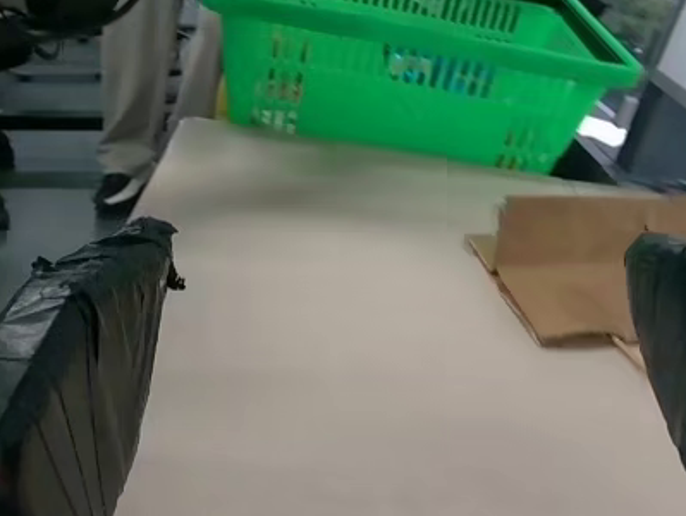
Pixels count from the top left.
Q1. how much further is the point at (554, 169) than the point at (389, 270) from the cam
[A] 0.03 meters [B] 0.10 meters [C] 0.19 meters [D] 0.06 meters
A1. C

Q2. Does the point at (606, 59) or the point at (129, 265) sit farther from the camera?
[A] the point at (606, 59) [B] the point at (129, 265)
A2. A

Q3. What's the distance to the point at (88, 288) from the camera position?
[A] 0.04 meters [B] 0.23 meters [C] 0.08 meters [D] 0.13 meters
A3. C

